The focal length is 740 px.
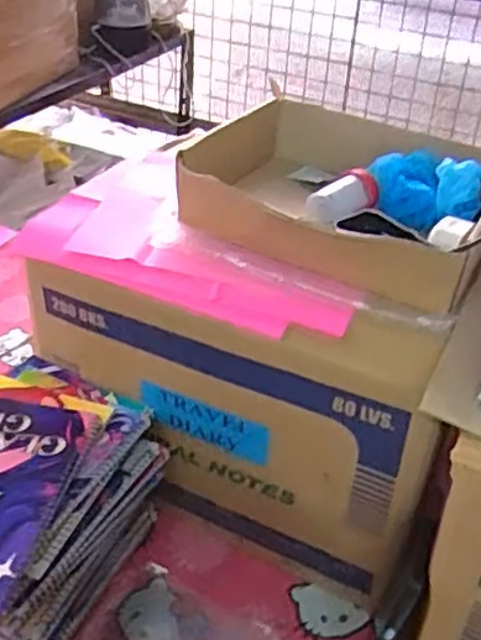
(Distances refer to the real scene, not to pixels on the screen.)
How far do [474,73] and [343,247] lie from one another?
4.044 ft

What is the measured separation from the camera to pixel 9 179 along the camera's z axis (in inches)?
58.35

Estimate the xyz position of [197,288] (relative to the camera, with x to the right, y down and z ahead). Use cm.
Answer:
(-3.8, -2.8, 64.1)

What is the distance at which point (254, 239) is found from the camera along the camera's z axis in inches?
25.62

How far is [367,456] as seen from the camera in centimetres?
64.1

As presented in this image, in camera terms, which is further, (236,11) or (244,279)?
(236,11)

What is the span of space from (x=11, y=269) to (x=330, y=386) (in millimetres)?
735

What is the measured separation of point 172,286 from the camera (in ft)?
2.122

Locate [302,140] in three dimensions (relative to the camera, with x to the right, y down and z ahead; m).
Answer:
(0.069, -0.200, 0.804)

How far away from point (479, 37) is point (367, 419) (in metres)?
1.300

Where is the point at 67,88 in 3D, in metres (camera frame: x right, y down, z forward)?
(-0.345, -0.462, 1.424)

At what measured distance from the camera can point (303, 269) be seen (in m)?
0.645

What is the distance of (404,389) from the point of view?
58.0 cm

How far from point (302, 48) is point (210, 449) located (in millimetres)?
1330

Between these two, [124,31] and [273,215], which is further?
[124,31]

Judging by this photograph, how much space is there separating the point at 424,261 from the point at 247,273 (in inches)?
5.91

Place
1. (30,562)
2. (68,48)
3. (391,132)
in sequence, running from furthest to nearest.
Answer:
(68,48)
(391,132)
(30,562)

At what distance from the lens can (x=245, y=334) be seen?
62.0 centimetres

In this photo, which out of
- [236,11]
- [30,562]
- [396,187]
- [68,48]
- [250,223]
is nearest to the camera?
[30,562]

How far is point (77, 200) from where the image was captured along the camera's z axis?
738 mm

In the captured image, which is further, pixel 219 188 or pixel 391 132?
pixel 391 132

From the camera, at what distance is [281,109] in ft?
2.573

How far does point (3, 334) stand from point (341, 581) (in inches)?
22.54
